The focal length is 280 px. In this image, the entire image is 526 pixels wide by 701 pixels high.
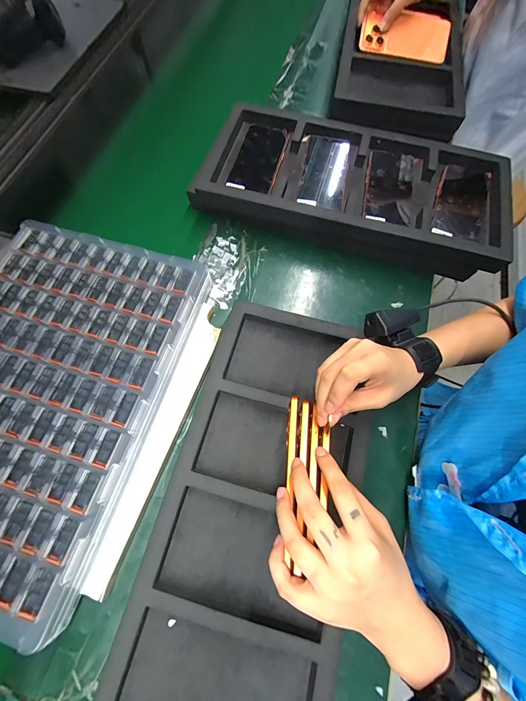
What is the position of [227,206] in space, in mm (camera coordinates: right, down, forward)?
(-57, -233, 460)

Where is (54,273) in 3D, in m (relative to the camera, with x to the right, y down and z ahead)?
(-0.302, -0.111, 0.410)

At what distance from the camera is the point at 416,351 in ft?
1.03

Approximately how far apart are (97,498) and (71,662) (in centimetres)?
17.4

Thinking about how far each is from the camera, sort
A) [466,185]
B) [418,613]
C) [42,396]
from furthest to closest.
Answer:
[466,185]
[42,396]
[418,613]

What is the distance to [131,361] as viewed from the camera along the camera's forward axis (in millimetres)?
364

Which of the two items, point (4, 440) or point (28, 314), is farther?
point (28, 314)

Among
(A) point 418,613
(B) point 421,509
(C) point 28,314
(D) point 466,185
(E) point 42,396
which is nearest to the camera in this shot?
(A) point 418,613

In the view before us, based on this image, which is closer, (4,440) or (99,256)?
(4,440)

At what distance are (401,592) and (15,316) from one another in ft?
1.73

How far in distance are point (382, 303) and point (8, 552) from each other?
1.823 ft

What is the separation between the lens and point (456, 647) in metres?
0.23

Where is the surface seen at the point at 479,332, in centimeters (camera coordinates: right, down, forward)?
(27.1, -2.3, 35.5)

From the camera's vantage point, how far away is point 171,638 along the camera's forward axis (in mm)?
298

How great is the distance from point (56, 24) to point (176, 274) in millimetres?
815

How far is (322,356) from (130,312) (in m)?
0.27

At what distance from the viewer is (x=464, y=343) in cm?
35.5

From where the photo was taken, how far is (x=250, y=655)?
0.29 metres

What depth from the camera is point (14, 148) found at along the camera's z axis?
0.57m

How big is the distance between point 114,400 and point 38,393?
3.77 inches

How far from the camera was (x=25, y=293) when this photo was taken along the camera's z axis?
39.9cm

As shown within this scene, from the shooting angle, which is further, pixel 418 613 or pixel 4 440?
pixel 4 440

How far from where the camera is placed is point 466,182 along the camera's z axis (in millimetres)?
519
